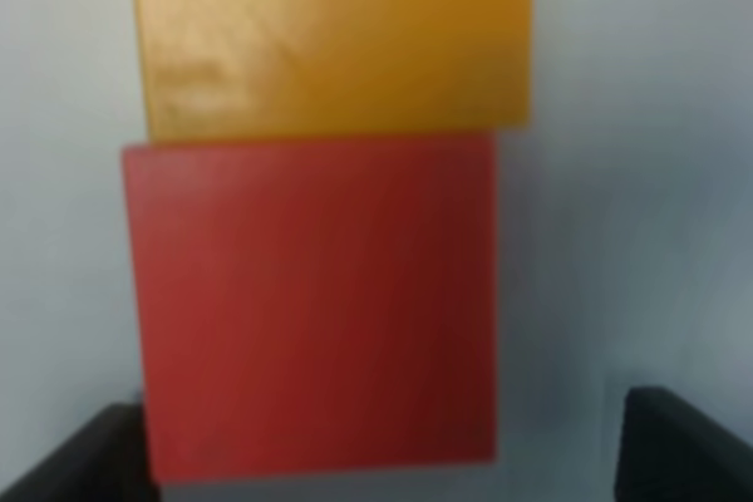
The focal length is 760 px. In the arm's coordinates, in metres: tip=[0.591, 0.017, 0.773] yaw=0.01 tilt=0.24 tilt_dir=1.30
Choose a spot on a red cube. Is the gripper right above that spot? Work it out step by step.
Red cube: pixel (315, 310)
Where the gripper would land: (364, 414)
Offset right in the picture ≈ -0.010 m
Offset up in the picture ≈ 0.026 m
Picture right, in the arm's axes = (cos(yaw), sin(yaw)) = (cos(0.01), sin(0.01)) = (1.000, 0.010)
Picture up, in the arm's axes = (-sin(yaw), cos(yaw)) = (-0.010, 1.000)
Move = offset right × picture right + offset up × picture up = -0.010 × (1.000, 0.010) + 0.026 × (-0.010, 1.000) = (-0.010, 0.026) m
New position = tip + move = (0.591, 0.017) + (-0.010, 0.026) = (0.581, 0.043) m
Distance to move = √((-0.010)² + 0.026²) = 0.028 m
Lined up (within 0.02 m)? 0.028 ≥ 0.02, so no
